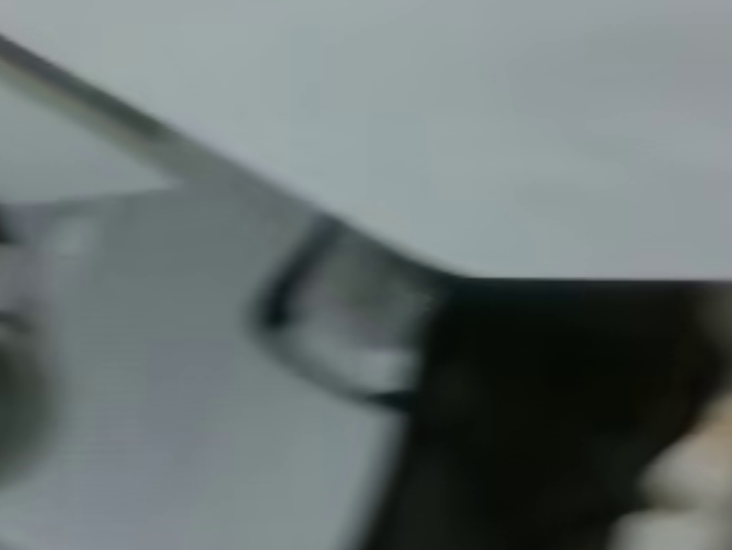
> What's the z-distance of the point at <482, 430> from the camera (feet)?
5.8
> How far away does the point at <75, 270> sit from the point where this was shot (feet)?
7.3
> Please tell me the depth of the point at <136, 284> as seen from the camera. [feet]
7.5
> Can you tell how far the point at <609, 185> is from the camera (feet)?
1.7
> Of the point at <590, 20> and the point at <323, 287>, which has the smaller depth?
point at <590, 20>
> Distance of the point at <28, 543> from the lens (feet)?
7.3
